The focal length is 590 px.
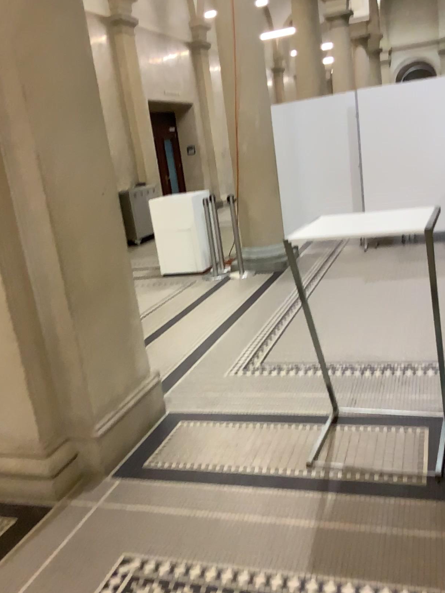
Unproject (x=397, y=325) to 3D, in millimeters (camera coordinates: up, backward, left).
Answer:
(-223, -4466, -1332)

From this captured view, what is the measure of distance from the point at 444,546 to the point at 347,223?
1401 mm

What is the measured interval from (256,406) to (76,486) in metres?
1.15

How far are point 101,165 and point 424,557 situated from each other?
2364 mm

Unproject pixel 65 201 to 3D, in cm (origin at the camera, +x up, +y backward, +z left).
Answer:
(45, -282, 75)

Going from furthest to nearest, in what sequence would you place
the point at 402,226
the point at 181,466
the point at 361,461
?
the point at 181,466 > the point at 361,461 > the point at 402,226

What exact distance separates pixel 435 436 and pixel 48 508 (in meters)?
1.87

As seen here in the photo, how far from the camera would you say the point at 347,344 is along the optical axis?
4.24 m

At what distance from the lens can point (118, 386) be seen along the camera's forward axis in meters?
3.14

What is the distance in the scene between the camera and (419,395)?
3323mm

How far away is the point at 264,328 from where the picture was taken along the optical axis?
4.85 m

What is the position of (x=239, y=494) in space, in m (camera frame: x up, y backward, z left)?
(-0.89, -2.64, -0.08)

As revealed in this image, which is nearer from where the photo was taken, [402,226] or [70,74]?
[402,226]

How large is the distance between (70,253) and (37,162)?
0.45 m

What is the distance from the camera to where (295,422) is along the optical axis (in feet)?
10.6

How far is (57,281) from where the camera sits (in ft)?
9.06

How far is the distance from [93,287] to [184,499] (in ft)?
3.73

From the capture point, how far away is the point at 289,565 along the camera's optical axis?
215 cm

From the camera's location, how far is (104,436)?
300 cm

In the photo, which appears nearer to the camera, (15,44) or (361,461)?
(15,44)

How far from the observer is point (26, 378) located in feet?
9.04

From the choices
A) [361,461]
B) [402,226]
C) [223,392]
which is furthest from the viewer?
[223,392]

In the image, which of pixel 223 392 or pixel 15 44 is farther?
pixel 223 392
